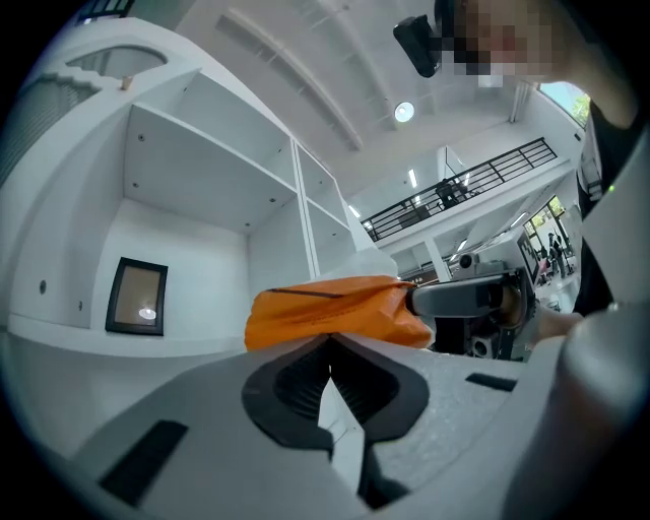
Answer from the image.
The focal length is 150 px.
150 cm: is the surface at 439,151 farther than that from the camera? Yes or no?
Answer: yes
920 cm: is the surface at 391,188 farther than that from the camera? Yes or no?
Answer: no
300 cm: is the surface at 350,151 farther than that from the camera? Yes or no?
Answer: yes
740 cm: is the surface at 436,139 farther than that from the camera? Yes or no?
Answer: no
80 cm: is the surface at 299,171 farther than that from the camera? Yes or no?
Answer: no
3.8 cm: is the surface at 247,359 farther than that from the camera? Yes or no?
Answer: yes
